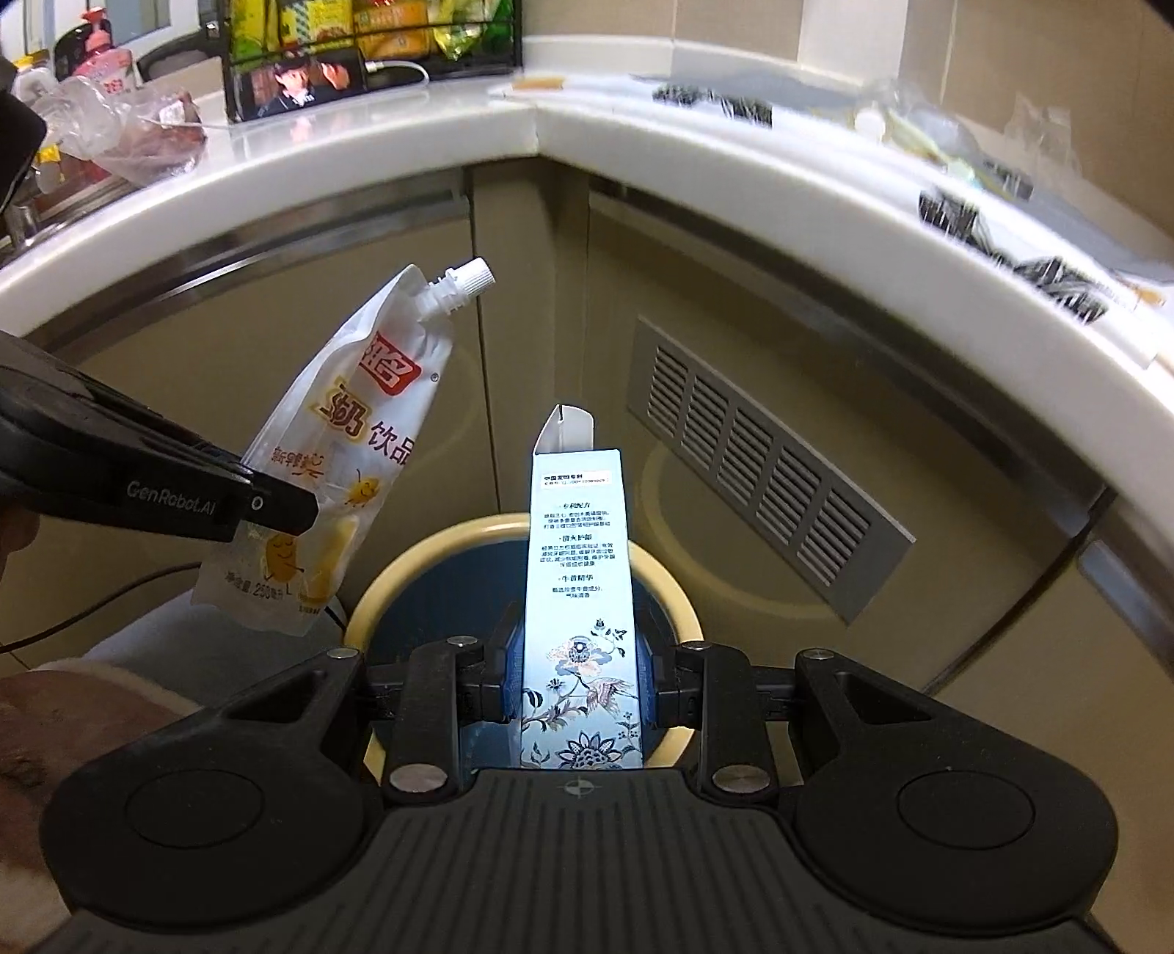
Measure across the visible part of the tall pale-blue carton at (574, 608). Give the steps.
True size ≈ 2.5 cm
Edges: (525, 606), (633, 611)
Size in the image = √((633 - 525)² + (611 - 606)²) = 108 px
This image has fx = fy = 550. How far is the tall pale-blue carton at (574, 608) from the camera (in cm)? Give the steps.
Distance from the camera = focal length × true size / size in the image = 550 × 2.5 / 108 = 12.7 cm
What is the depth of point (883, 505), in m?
0.244
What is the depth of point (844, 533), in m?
0.274
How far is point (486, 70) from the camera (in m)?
0.594
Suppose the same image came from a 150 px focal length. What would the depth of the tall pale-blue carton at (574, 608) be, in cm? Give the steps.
Distance from the camera = focal length × true size / size in the image = 150 × 2.5 / 108 = 3.5 cm
